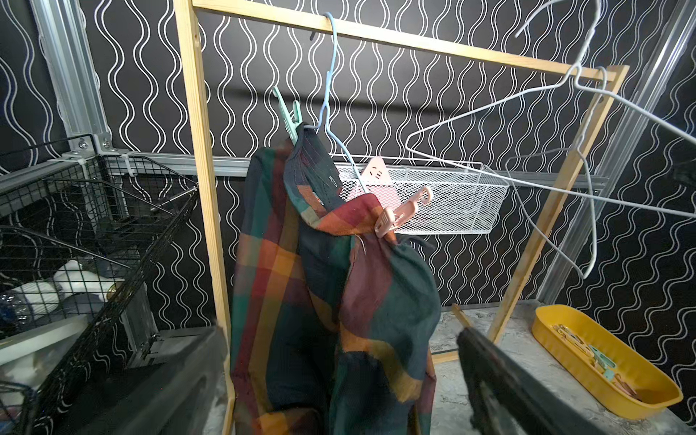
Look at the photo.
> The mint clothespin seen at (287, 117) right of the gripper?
no
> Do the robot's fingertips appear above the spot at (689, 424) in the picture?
yes
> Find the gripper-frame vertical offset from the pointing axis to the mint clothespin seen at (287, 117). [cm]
up by 4.0
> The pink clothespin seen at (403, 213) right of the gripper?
yes
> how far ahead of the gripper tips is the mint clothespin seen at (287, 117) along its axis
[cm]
27.5
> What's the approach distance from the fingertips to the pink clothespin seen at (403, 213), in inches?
5.0
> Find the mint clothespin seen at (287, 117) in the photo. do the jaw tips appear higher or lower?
lower
